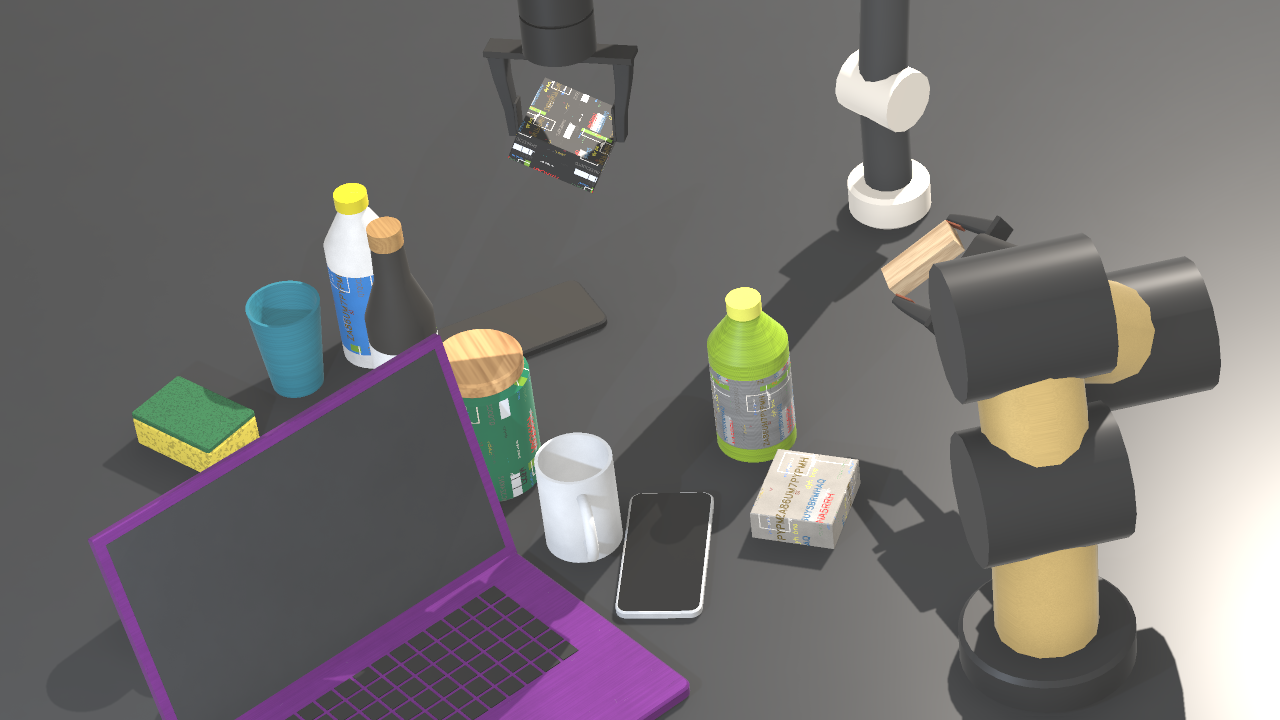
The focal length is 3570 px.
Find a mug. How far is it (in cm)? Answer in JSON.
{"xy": [578, 497], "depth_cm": 296.3}
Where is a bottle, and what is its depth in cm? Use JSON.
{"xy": [751, 381], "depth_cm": 303.4}
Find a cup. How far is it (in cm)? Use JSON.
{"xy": [289, 336], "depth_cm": 316.6}
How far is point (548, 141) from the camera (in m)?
2.94
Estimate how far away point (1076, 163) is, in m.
3.38
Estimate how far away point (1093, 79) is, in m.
3.48
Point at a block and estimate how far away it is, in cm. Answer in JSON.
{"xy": [922, 258], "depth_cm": 304.2}
